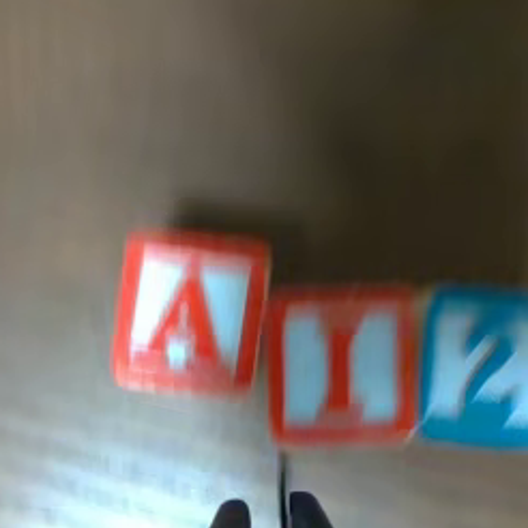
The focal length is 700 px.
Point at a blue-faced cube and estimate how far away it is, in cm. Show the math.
Pixel: (501, 333)
Opposite edges: (491, 448), (503, 290)
Apparent size = √((503 - 491)² + (448 - 290)²) = 158 px
Real size ≈ 3.2 cm
Depth = focal length · real size / apparent size = 700 · 3.2 / 158 = 14.2 cm
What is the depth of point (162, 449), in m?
0.173
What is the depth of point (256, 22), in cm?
17.5
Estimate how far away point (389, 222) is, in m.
0.173
